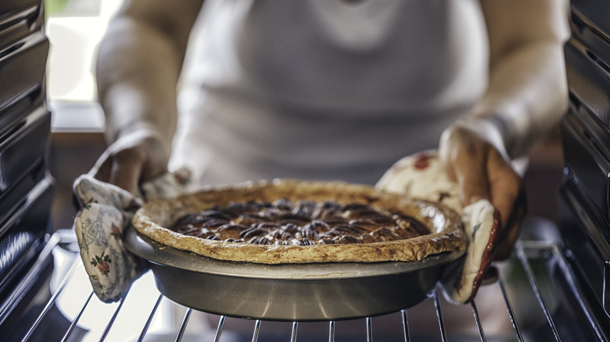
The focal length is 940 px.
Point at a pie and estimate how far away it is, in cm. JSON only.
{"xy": [302, 224], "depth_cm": 74.4}
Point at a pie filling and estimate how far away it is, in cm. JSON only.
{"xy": [299, 224], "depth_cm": 74.3}
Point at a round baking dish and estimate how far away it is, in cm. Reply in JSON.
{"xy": [288, 285], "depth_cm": 62.5}
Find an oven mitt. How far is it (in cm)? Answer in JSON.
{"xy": [473, 217], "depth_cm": 71.1}
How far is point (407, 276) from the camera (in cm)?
64.3
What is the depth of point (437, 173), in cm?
84.0
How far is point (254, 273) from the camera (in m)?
0.622
